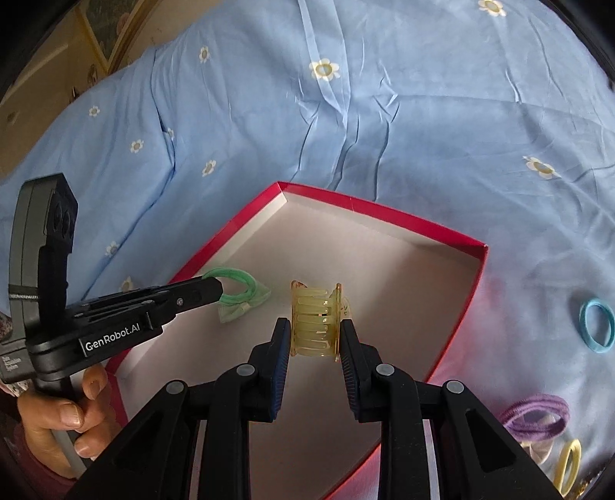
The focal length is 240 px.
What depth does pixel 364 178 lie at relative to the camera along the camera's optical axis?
0.799ft

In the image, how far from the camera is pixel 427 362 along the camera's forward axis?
114 millimetres

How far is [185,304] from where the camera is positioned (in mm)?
141

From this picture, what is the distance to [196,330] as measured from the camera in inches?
7.34

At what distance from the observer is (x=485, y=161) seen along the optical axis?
182mm

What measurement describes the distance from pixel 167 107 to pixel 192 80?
0.172m

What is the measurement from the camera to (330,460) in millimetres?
96

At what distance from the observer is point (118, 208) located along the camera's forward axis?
480mm

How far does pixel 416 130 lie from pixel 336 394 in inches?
12.03

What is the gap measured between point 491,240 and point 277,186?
0.690 ft

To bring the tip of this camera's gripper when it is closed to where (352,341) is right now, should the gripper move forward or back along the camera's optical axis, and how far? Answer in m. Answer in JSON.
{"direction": "back", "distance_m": 0.030}

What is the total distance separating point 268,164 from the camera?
369mm

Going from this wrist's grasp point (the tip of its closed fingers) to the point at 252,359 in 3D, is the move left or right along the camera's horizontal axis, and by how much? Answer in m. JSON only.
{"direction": "left", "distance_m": 0.025}

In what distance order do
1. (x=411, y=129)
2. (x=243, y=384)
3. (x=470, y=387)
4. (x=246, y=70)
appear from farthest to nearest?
(x=246, y=70) → (x=411, y=129) → (x=470, y=387) → (x=243, y=384)

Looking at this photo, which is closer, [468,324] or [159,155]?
[468,324]

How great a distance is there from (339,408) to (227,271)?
0.128 m

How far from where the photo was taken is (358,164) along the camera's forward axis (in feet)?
0.857

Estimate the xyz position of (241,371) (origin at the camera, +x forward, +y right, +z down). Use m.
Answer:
(0.076, -0.026, 0.038)

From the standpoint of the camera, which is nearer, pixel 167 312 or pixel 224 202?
pixel 167 312

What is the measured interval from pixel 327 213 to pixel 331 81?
236mm

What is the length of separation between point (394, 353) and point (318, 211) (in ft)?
0.488

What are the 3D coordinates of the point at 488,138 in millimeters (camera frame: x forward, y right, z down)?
(196, 212, -152)

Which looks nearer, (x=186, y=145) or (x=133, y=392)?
(x=133, y=392)

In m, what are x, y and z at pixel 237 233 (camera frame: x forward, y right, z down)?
(0.231, -0.077, -0.031)

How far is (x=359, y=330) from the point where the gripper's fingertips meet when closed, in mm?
33

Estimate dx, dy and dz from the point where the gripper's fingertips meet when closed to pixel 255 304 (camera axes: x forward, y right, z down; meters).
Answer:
(0.053, -0.046, -0.005)

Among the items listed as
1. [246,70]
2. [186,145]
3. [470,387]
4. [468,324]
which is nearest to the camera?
[470,387]
